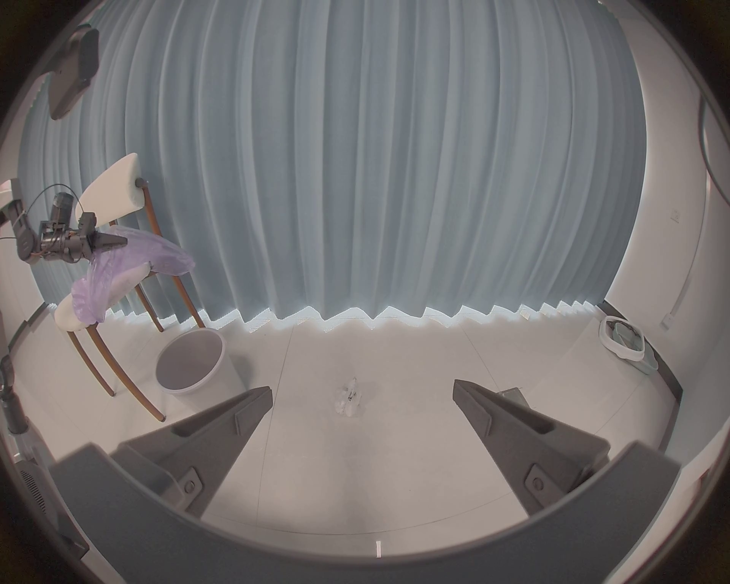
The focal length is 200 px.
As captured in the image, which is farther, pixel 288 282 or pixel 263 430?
pixel 288 282

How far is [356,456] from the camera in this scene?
1.436ft

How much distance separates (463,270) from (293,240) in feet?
2.348

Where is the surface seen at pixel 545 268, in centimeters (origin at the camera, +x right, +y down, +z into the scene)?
(95.5, -12.5, 80.5)

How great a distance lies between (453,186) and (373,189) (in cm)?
28.6

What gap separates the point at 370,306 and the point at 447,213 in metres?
0.495

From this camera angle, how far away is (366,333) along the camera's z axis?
2.793 ft

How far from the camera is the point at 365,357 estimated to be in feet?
2.420

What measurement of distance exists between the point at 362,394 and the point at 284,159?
2.678 feet

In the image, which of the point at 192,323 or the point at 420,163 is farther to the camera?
the point at 192,323

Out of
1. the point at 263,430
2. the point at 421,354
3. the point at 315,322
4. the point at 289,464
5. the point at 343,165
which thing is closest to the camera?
the point at 289,464

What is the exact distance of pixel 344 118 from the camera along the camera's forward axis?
1.624 feet

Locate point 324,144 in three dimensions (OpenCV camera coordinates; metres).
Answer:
(-0.120, -0.449, 0.505)

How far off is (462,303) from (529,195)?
1.907 ft

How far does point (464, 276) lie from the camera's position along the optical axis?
0.798 m

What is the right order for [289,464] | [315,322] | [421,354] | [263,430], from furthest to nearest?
[315,322] → [421,354] → [263,430] → [289,464]

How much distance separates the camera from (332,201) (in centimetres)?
63.4

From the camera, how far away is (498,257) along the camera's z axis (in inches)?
30.49

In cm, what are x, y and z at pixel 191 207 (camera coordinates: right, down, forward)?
(-67.9, -33.3, 57.8)

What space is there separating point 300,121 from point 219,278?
2.415 ft

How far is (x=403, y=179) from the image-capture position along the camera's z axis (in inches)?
24.06

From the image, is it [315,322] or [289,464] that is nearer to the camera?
[289,464]

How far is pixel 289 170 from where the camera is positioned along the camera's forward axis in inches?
22.63
